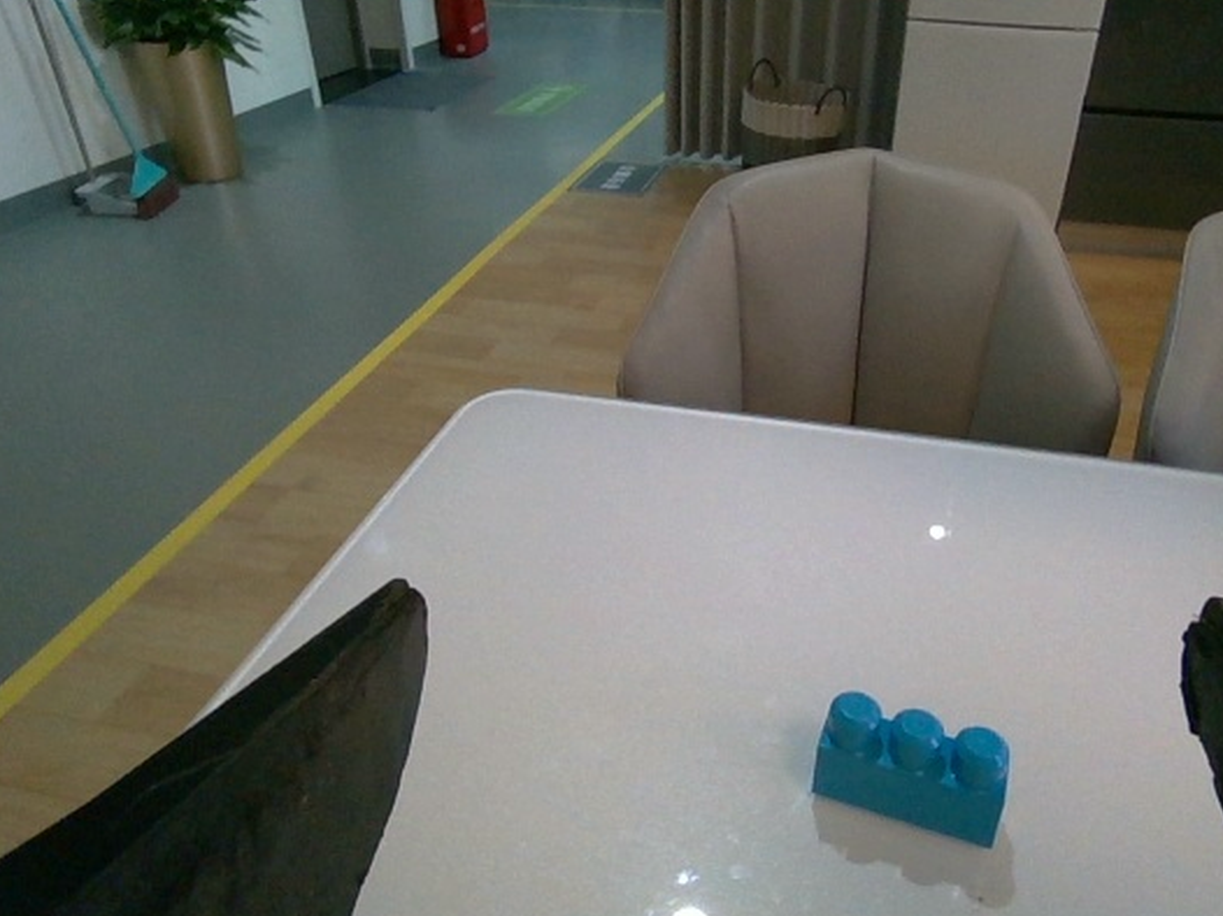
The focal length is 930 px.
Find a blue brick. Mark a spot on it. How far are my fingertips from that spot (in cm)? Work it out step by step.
Where the fingertips would meet: pixel (797, 619), depth: about 10.2 cm
Blue brick: pixel (887, 766), depth: about 45.7 cm
Ahead = object depth - fingertip depth = 45.7 - 10.2 = 35.5 cm
Right of the fingertips: about 7.5 cm
Down from the fingertips: about 14.7 cm
Straight-line distance = sqrt(ahead^2 + right^2 + down^2) = sqrt(35.5^2 + 7.5^2 + 14.7^2) = 39.1 cm
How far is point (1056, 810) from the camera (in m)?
0.484
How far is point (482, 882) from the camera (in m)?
0.447
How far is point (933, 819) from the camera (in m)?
0.464
